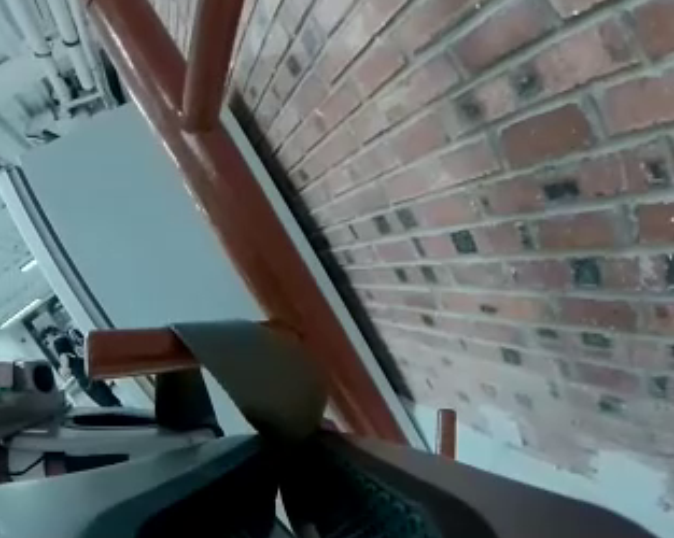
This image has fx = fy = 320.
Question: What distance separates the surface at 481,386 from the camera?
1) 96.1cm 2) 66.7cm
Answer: 2

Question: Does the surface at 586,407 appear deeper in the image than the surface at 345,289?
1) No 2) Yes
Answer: 1

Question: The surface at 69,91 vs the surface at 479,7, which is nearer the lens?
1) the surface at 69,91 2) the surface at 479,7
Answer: 2

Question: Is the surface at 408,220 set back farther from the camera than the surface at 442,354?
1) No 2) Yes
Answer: 1

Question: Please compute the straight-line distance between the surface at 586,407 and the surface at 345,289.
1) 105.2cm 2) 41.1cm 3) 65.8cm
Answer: 3

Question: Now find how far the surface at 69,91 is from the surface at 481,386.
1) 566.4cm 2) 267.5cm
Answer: 2

